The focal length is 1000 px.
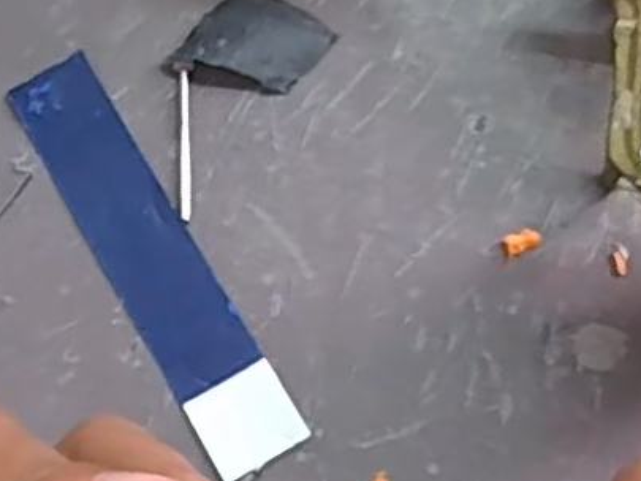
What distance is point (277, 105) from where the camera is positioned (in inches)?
9.27

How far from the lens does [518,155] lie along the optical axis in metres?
0.237

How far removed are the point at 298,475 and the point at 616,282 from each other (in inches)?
3.23

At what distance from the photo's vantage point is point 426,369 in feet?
0.728

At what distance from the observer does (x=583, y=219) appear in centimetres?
23.4

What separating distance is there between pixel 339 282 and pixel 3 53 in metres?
0.097

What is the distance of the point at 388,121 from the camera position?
237 millimetres

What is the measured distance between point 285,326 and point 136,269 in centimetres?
3.5

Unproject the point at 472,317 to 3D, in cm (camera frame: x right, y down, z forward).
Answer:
(3.3, 1.7, 22.5)

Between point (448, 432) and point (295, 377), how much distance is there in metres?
0.034

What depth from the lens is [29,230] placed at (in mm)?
223

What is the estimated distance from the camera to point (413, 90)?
23.9 centimetres

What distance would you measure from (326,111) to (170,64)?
3.9 centimetres

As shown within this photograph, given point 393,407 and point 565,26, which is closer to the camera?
point 393,407

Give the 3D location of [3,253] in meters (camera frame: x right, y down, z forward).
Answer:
(-0.071, 0.003, 0.221)

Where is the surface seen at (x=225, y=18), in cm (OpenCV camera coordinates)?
(-2.3, -5.3, 23.6)

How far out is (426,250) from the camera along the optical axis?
0.228m

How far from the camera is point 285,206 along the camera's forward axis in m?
0.229

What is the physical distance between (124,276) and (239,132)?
0.043 meters
